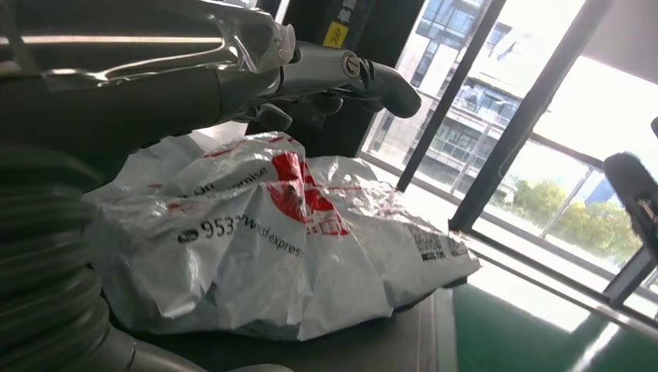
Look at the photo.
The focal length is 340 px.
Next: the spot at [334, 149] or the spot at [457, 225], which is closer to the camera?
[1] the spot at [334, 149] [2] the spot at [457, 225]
1
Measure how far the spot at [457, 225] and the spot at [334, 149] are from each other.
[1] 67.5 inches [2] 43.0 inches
1
